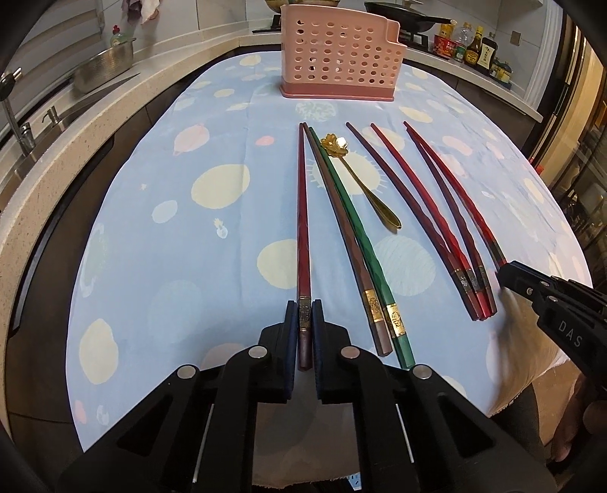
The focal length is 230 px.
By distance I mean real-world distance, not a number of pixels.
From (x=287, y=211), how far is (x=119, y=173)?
212mm

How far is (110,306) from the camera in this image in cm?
11.9

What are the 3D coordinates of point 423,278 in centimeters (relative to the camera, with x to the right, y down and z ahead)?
(8.1, 2.2, 14.3)

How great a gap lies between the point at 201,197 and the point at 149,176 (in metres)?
0.080

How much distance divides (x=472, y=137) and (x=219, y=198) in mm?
382

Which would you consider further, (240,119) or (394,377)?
(240,119)

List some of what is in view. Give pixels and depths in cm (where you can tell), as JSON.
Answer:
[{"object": "flower-shaped bowl", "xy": [333, 146], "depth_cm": 20.4}, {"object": "steel bowl", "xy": [104, 68]}, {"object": "brown chopstick", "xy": [341, 224], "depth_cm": 16.3}, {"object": "dark red chopstick", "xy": [302, 212], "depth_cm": 16.8}, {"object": "green chopstick", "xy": [360, 235], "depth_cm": 15.7}]

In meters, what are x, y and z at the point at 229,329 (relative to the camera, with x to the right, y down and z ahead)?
(-0.042, 0.047, 0.121)

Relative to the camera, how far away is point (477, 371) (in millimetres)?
105

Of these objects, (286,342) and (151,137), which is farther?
(151,137)

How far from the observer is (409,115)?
0.928 feet

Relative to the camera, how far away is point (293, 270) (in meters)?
0.143

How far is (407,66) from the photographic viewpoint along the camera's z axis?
1.496ft

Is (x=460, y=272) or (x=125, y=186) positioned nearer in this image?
(x=460, y=272)

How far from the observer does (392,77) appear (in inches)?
11.00

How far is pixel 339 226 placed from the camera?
0.535ft

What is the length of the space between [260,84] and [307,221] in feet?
1.002

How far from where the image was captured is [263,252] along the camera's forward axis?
0.149m
